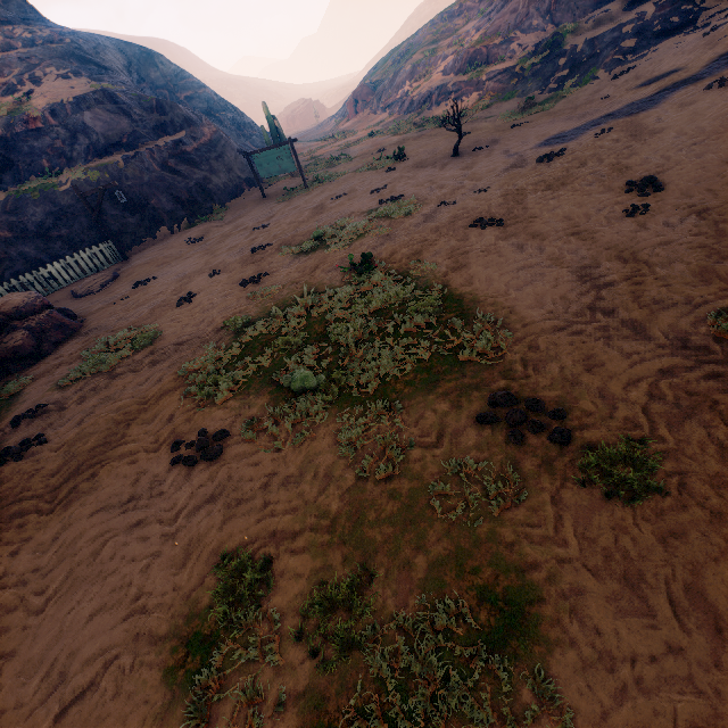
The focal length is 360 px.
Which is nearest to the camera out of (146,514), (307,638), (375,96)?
(307,638)

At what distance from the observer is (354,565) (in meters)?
3.19

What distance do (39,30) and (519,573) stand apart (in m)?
44.4

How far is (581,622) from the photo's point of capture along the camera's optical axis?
8.14 feet

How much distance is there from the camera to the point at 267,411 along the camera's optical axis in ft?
17.2

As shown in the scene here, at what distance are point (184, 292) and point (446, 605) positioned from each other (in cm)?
1022

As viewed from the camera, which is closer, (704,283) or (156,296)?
(704,283)

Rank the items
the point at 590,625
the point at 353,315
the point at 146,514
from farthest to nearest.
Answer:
the point at 353,315 > the point at 146,514 > the point at 590,625

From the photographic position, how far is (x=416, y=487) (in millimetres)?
3607

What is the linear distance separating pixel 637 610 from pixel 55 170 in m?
26.3

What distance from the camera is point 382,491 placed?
12.1 feet

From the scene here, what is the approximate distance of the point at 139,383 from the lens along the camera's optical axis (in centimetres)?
686

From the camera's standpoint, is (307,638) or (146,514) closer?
(307,638)

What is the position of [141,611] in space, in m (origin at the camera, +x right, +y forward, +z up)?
(-2.10, 3.44, -2.34)

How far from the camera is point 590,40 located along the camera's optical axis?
17.7m

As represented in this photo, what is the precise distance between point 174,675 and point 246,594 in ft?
2.45

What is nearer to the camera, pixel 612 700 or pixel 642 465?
pixel 612 700

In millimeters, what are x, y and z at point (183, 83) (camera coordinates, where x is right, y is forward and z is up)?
(-17584, 35500, 27346)

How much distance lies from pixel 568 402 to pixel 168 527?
4.62 meters

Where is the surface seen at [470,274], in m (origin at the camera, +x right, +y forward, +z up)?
(1.96, 6.70, 1.64)

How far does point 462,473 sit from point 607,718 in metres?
1.80

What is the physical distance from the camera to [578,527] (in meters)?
2.95

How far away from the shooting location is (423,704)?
7.64 feet
